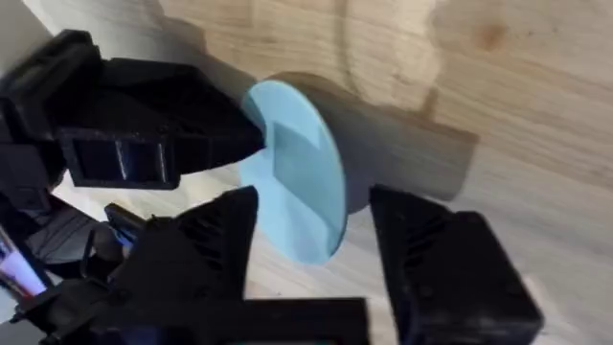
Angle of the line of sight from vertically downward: 47°
